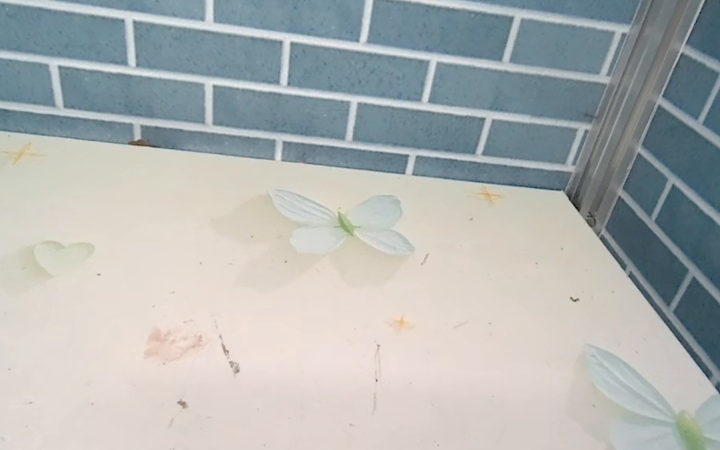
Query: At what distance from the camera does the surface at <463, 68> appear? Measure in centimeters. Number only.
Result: 47.7
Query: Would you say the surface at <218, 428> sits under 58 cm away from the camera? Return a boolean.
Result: True
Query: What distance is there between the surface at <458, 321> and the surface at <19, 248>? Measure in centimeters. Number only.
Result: 27.7
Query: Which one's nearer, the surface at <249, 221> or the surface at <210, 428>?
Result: surface at <210, 428>
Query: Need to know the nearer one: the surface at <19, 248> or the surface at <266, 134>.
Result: surface at <19, 248>
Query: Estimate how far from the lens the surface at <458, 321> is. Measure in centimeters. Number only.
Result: 34.0
